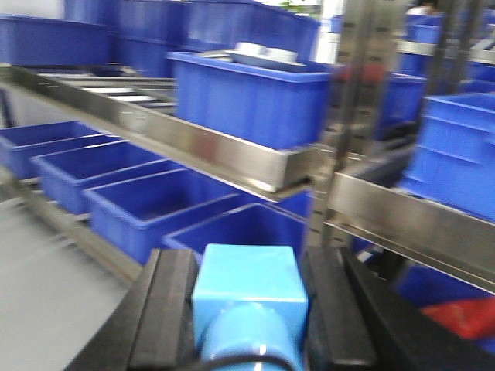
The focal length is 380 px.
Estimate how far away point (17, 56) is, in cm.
142.9
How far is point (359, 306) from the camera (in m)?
0.092
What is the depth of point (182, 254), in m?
0.111
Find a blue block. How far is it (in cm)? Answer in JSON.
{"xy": [250, 299], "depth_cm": 9.7}
